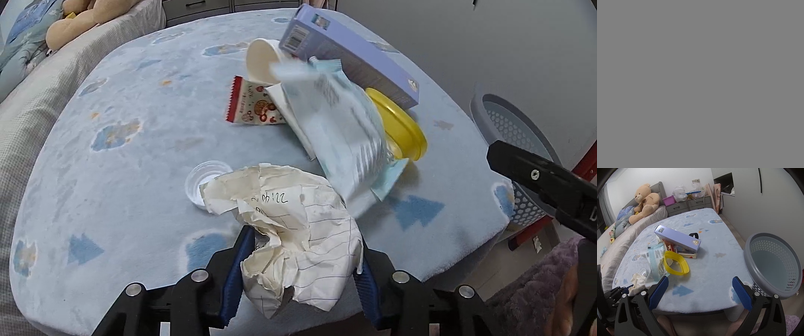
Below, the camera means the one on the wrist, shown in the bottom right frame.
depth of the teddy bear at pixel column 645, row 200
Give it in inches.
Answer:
approx. 40.0 inches
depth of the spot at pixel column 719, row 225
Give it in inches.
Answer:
approx. 13.8 inches
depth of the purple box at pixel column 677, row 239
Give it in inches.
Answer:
approx. 8.5 inches
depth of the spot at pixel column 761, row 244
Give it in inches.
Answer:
approx. 10.7 inches
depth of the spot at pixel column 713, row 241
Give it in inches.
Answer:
approx. 11.0 inches
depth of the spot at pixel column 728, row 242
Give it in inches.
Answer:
approx. 10.2 inches
